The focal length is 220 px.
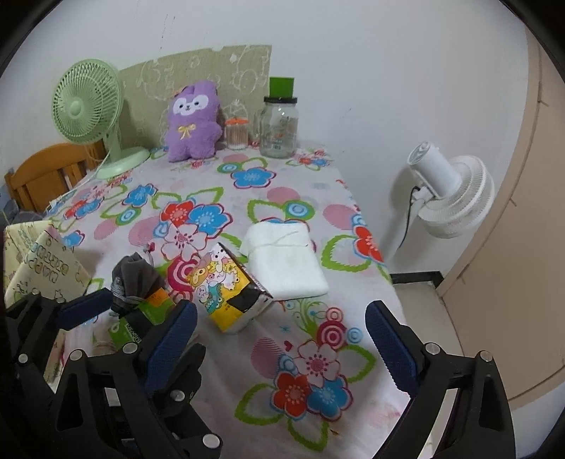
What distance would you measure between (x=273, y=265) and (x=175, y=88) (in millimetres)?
573

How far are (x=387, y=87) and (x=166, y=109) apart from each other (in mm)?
632

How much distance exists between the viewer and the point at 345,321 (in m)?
0.19

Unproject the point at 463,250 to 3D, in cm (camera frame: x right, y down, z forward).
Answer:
(101.5, 4.5, 89.5)

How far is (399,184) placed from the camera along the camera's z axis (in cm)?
66.4

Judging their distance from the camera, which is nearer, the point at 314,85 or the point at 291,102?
the point at 291,102

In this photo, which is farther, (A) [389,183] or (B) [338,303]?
(A) [389,183]

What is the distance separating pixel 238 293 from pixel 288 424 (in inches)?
4.53

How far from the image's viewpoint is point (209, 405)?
12.8 cm

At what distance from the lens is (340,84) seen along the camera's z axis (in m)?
0.45

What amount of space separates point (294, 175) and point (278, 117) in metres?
0.14

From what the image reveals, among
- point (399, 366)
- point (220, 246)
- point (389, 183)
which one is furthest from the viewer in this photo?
point (389, 183)

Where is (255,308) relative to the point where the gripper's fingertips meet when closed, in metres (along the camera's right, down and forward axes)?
(-0.022, 0.017, 0.040)

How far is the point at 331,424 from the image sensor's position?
0.396 feet

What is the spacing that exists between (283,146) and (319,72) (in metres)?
0.25

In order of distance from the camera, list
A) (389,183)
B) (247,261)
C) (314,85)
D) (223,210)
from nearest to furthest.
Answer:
(247,261) < (223,210) < (314,85) < (389,183)

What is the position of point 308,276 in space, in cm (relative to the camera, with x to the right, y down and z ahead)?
(2.7, 3.3, 20.7)

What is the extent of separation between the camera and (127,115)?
458 millimetres

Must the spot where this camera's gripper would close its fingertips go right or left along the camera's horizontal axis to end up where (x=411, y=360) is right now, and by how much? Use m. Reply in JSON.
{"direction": "right", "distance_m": 0.048}

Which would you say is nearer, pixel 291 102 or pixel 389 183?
pixel 291 102

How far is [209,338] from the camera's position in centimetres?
17.1

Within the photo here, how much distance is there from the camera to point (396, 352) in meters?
0.07

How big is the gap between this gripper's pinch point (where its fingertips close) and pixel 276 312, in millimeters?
74

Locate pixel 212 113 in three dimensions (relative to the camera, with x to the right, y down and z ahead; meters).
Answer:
(-0.161, -0.300, 0.427)

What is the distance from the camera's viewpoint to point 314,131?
1.813 feet

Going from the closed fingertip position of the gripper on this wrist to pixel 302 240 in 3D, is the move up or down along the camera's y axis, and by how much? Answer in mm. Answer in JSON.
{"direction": "up", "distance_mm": 38}

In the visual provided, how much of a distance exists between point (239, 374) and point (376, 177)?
68.7cm
